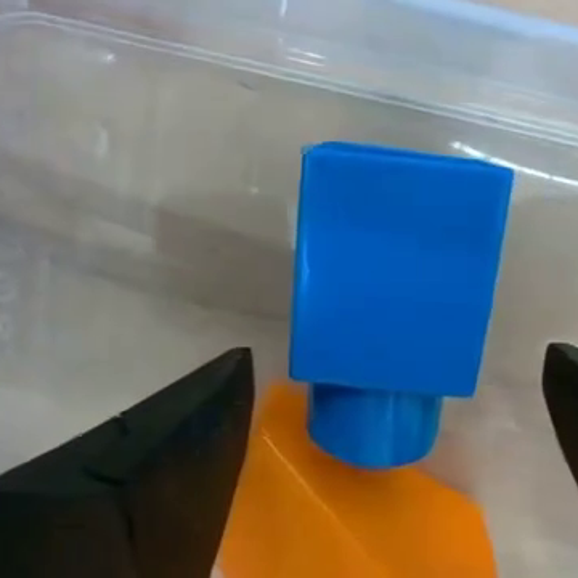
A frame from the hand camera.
<question>If the photo were read like a map with north at the top, which of the orange block @ (329, 521) or the blue block @ (402, 222) would be further north?</question>
<answer>the blue block</answer>
<question>Which is safer from a crop that removes the bottom part of the photo, the blue block @ (402, 222) or the orange block @ (329, 521)?</question>
<answer>the blue block</answer>
